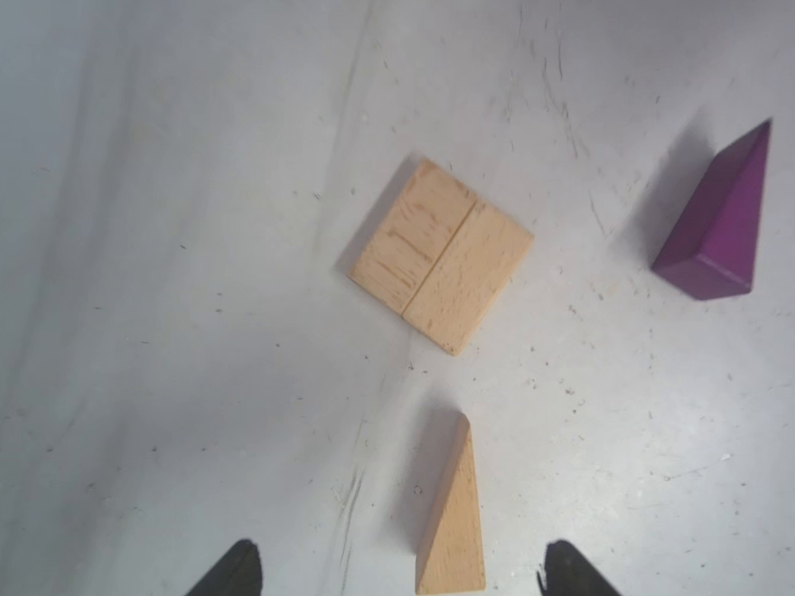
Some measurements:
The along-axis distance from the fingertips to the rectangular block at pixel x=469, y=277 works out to ten centimetres.
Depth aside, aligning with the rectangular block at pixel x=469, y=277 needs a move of three centimetres to the right and four centimetres up.
